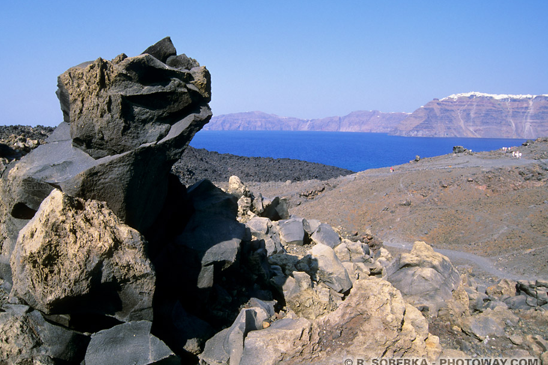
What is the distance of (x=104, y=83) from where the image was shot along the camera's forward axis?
14.5ft

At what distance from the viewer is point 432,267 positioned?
8.20 m

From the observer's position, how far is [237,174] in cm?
3686

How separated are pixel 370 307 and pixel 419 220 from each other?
16.3 metres

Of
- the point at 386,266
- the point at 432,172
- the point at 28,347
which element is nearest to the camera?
the point at 28,347

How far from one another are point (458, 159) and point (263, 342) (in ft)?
105

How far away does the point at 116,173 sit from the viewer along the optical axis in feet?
14.4

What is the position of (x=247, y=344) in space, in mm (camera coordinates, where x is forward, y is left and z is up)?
(4112, 310, -1925)

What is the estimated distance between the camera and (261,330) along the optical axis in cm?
433

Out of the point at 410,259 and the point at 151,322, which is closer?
the point at 151,322

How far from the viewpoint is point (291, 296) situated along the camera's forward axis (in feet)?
20.3

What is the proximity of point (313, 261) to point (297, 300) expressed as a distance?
1.50m

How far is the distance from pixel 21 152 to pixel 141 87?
17.2m

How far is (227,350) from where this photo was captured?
439cm

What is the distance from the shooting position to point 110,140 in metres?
4.57

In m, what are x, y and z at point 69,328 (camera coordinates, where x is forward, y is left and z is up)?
(4.05, 2.41, -1.71)

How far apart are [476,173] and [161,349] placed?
24138mm

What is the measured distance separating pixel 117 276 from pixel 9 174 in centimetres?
223

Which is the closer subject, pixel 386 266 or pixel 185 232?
pixel 185 232

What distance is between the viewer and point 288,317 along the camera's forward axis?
5911 mm

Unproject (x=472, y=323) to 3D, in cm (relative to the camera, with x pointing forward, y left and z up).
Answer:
(650, -367, -262)

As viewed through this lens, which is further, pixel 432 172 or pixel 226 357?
pixel 432 172

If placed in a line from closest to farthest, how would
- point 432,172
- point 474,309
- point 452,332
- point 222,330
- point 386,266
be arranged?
1. point 222,330
2. point 452,332
3. point 474,309
4. point 386,266
5. point 432,172
